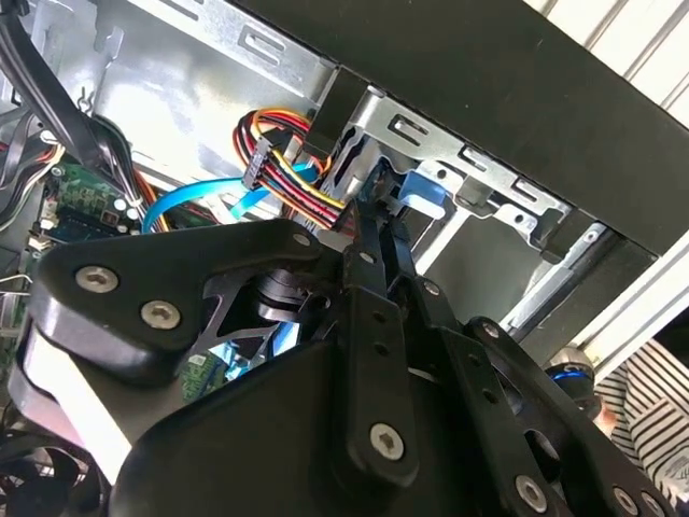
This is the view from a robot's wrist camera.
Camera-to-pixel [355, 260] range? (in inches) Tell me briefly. Somewhere near 4.6 inches.
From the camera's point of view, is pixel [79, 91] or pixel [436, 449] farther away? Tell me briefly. Pixel [79, 91] lies farther out.
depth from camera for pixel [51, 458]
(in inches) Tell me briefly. About 13.1 inches from the camera.
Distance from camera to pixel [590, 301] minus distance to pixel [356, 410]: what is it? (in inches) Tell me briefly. Estimated 3.7 inches.
